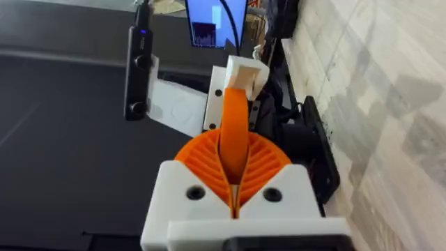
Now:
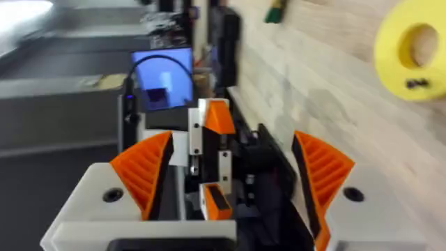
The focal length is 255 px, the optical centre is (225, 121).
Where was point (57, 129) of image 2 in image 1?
[107, 47]
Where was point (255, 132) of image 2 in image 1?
[300, 105]
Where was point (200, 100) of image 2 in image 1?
[228, 60]
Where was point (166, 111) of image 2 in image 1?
[212, 50]
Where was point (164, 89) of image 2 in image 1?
[213, 25]
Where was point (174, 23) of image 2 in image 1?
out of view
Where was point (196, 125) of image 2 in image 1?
[217, 93]
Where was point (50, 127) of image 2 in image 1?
[101, 44]
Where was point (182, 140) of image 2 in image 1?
[196, 106]
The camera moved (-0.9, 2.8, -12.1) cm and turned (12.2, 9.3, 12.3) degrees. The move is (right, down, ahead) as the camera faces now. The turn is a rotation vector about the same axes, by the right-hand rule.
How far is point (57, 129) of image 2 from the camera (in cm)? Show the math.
In image 1: (107, 47)
Lens distortion: small
Without the rotation = (107, 47) rotated by (-12.2, -9.3, -12.3) degrees = (48, 131)
Shift in x = 48 - 57 = -9 px, too small to triangulate
Depth by eye ≈ 299.6 cm
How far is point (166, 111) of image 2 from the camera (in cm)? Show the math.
In image 1: (212, 50)
Lens distortion: small
Without the rotation = (212, 50) rotated by (-12.2, -9.3, -12.3) degrees = (162, 113)
Shift in x = 162 - 166 = -4 px, too small to triangulate
Depth by eye ≈ 340.1 cm
